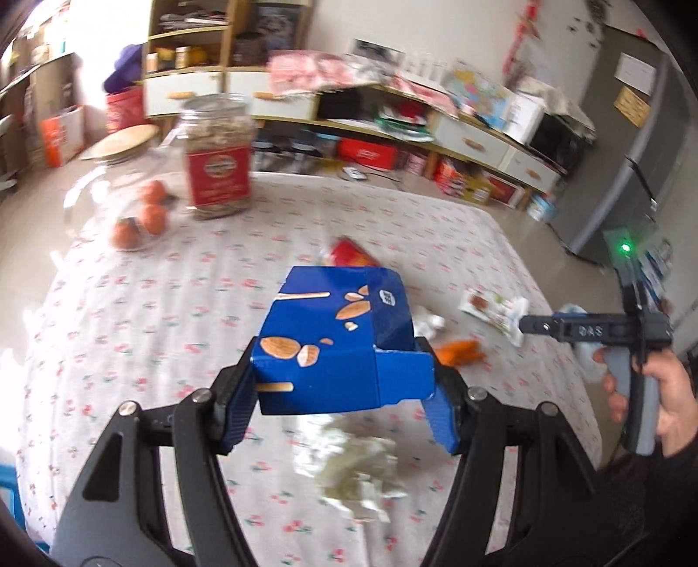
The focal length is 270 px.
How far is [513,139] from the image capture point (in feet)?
3.615

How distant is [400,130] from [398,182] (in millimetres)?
251

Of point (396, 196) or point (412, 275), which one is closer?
point (412, 275)

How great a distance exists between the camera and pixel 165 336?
20.7 centimetres

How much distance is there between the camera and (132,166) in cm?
21.0

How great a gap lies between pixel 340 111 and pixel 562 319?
115.1 cm

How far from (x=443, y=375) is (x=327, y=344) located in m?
0.043

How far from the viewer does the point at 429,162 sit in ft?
4.001

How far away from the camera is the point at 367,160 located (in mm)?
1193

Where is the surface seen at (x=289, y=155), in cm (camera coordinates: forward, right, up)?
(105.0, -20.6, 50.3)

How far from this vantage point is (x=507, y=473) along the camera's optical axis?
0.584 ft

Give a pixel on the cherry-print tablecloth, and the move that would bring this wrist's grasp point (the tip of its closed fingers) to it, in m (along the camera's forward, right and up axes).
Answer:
[130,331], offset (0.068, -0.199, -0.020)

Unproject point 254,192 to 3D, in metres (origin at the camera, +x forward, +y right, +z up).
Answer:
(0.368, -0.122, 0.120)

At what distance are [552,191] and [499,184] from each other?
1.581 ft

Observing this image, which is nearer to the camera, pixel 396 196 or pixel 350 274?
pixel 350 274

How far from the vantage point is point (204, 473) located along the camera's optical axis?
1.67 inches

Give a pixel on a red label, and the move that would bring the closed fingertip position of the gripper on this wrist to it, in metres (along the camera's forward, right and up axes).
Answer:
[217, 152], offset (0.125, -0.133, 0.170)

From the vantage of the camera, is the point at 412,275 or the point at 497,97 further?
the point at 497,97

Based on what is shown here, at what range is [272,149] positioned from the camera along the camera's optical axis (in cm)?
100.3

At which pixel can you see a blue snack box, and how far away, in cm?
[335,345], 9.3 cm
